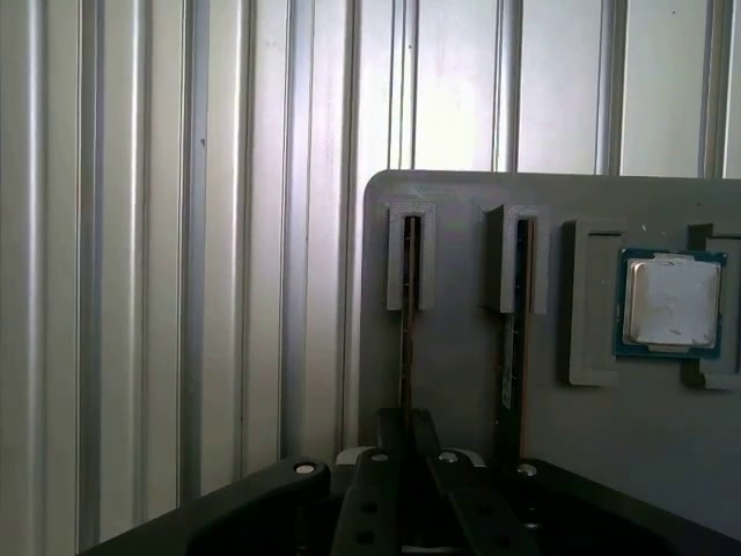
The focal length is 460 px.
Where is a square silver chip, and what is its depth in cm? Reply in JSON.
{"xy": [673, 290], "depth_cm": 15.4}
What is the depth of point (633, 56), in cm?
17.0
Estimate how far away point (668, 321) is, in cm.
15.5
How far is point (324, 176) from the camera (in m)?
0.173
